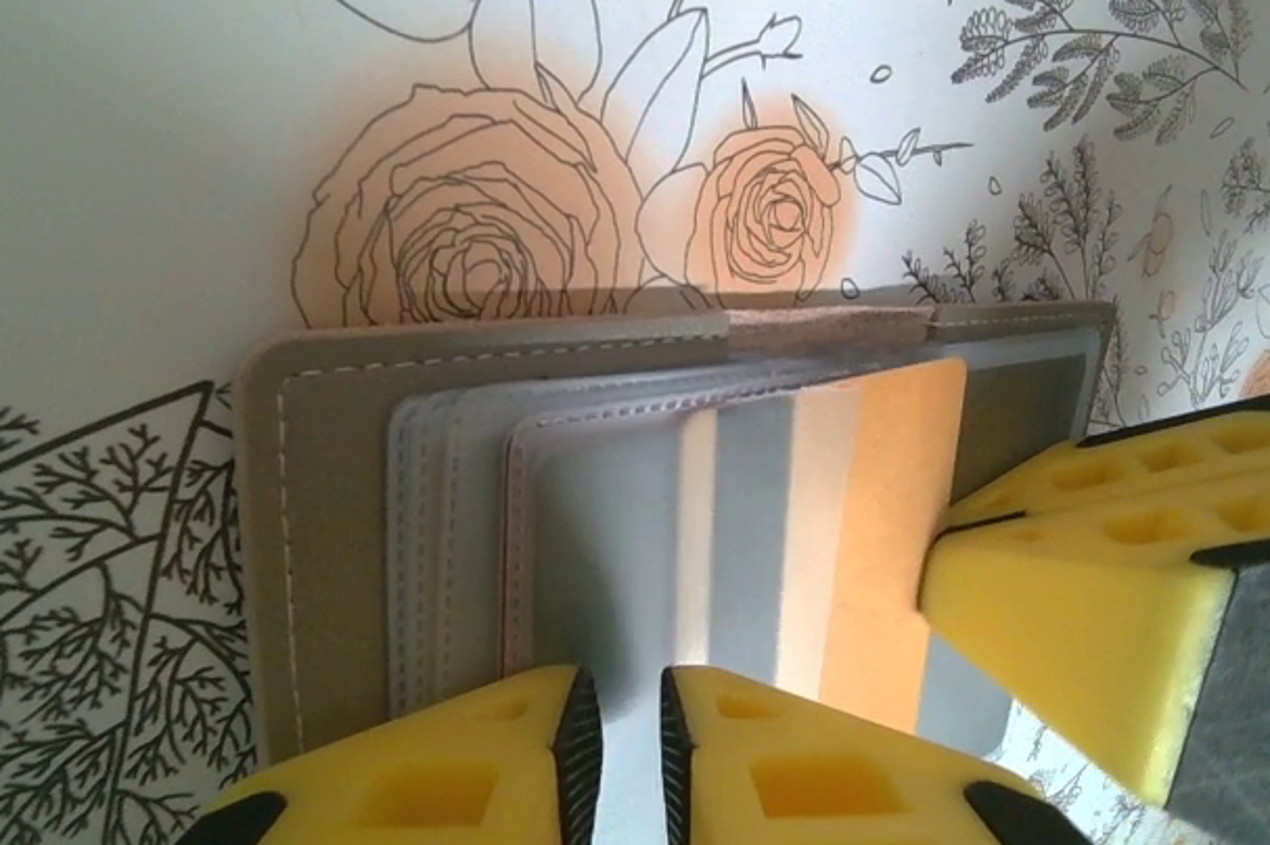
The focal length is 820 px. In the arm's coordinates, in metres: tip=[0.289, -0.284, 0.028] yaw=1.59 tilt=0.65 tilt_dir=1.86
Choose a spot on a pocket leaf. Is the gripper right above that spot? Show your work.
Pocket leaf: pixel (467, 549)
Where the gripper would land: (602, 683)
Offset right in the image ≈ -0.016 m
Offset up in the image ≈ 0.021 m
Image right, in the arm's axes = (cos(yaw), sin(yaw)) = (cos(1.59), sin(1.59)) = (-0.019, 1.000)
Image up, in the arm's axes = (-sin(yaw), cos(yaw)) = (-1.000, -0.019)
Move = offset right × image right + offset up × image up = -0.016 × (-0.019, 1.000) + 0.021 × (-1.000, -0.019) = (-0.021, -0.016) m
Goal = tip + move = (0.289, -0.284) + (-0.021, -0.016) = (0.268, -0.300) m
Length of the move = √((-0.021)² + (-0.016)²) = 0.026 m
Lined up (within 0.02 m)? 0.026 ≥ 0.02, so no
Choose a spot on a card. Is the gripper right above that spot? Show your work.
Card: pixel (894, 507)
Where the gripper would land: (602, 683)
Offset right in the image ≈ 0.050 m
Offset up in the image ≈ 0.010 m
Image right, in the arm's axes = (cos(yaw), sin(yaw)) = (cos(1.59), sin(1.59)) = (-0.019, 1.000)
Image up, in the arm's axes = (-sin(yaw), cos(yaw)) = (-1.000, -0.019)
Move = offset right × image right + offset up × image up = 0.050 × (-0.019, 1.000) + 0.010 × (-1.000, -0.019) = (-0.011, 0.050) m
Goal = tip + move = (0.289, -0.284) + (-0.011, 0.050) = (0.278, -0.234) m
Length of the move = √((-0.011)² + 0.050²) = 0.051 m
Lined up (within 0.02 m)? 0.051 ≥ 0.02, so no
